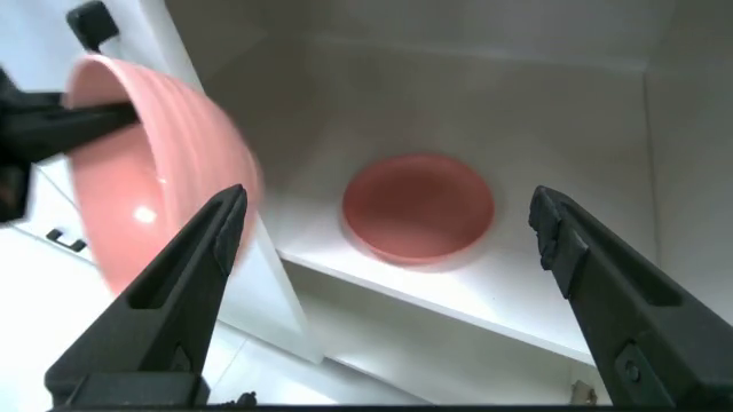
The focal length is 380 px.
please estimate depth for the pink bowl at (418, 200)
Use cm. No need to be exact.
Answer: 40
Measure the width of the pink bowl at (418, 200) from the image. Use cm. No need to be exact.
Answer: 16
